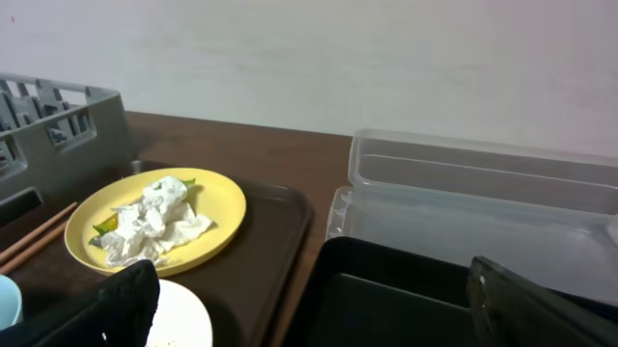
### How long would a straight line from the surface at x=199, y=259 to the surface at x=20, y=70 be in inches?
26.9 inches.

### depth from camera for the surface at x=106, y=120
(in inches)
17.2 inches.

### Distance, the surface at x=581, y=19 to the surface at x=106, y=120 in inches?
28.2 inches.

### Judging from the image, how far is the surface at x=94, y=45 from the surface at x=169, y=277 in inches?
21.5 inches.

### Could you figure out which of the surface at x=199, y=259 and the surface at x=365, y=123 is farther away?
The surface at x=365, y=123.

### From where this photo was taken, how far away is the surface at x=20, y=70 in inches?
25.9 inches.

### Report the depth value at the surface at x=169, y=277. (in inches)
11.6 inches.

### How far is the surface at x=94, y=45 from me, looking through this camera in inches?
23.9 inches.

